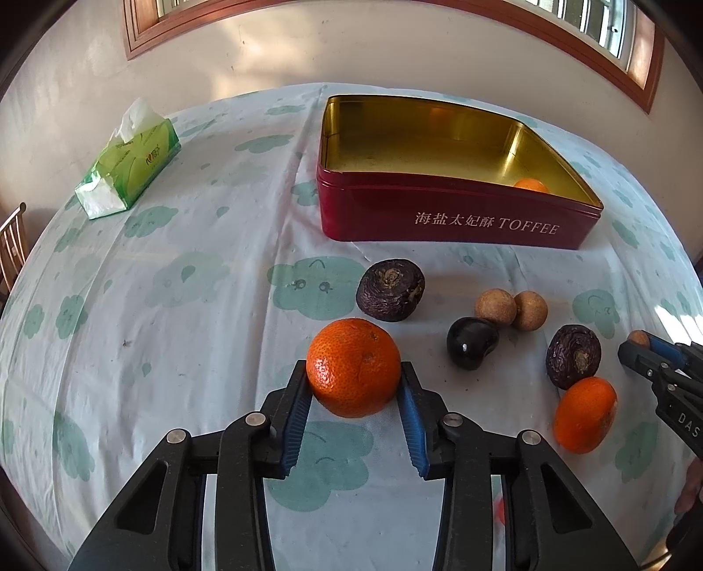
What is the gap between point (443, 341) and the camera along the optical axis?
13.8cm

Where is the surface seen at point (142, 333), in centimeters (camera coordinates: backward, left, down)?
(-13.6, 13.7, 2.3)

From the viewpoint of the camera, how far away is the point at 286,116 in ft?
1.018

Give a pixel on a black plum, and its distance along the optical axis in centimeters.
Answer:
(471, 343), 11.7 centimeters

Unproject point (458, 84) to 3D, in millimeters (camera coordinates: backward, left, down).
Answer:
(-454, -248, -499)

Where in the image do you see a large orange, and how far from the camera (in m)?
(354, 367), 0.097 m

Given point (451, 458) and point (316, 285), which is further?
point (316, 285)

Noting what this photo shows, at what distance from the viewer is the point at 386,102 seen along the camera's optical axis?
23.4 centimetres

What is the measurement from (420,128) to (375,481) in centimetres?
32.7

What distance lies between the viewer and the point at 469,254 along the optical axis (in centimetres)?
17.1

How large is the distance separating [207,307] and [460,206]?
0.167m

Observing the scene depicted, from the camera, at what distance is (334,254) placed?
0.554 ft

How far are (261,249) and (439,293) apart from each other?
117 mm

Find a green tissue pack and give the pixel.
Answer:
(130, 160)

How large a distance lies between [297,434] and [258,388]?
0.051 m

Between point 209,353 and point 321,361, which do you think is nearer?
point 321,361

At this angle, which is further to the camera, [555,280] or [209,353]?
[555,280]

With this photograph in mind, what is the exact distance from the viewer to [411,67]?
437mm

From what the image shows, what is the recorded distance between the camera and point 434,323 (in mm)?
144

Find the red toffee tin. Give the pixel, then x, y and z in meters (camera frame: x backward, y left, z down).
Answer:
[448, 215], at (-0.157, -0.060, -0.051)

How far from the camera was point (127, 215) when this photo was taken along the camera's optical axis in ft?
0.670
